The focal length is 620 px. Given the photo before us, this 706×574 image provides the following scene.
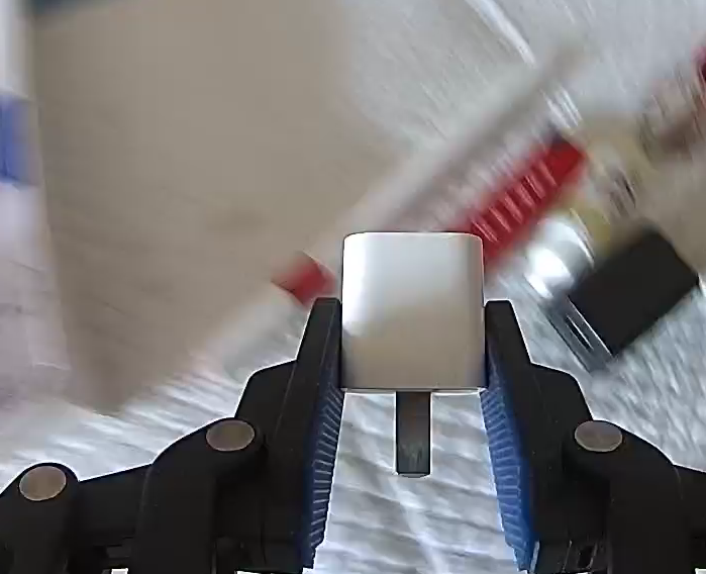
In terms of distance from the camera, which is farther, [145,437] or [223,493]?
[145,437]

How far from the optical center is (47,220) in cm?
19.4

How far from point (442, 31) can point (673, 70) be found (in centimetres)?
10.1

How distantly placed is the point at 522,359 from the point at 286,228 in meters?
0.114

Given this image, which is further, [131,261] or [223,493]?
[131,261]

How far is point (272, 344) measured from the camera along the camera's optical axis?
0.182 meters

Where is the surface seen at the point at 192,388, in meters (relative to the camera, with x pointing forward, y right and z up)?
(0.178, -0.047, -0.031)

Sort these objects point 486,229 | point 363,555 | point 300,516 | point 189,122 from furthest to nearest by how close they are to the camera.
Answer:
1. point 189,122
2. point 486,229
3. point 363,555
4. point 300,516

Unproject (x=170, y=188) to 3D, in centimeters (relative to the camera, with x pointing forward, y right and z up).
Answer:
(20.1, -6.1, 3.1)

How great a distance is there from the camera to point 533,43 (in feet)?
0.748

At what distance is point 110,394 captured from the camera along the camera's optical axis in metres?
0.176

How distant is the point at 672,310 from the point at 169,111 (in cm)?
18.1

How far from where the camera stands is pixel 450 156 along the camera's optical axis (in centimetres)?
20.7

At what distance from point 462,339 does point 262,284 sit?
0.097m

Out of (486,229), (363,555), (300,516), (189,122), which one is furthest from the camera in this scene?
(189,122)

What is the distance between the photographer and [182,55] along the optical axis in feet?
0.724

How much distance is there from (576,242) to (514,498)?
0.386 feet

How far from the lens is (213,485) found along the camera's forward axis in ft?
0.238

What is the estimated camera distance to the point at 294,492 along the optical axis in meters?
0.076

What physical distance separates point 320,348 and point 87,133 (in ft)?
0.504

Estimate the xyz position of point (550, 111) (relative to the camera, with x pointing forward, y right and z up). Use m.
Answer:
(0.216, 0.073, 0.064)

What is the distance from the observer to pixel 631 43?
0.231 meters

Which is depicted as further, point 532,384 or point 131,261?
point 131,261
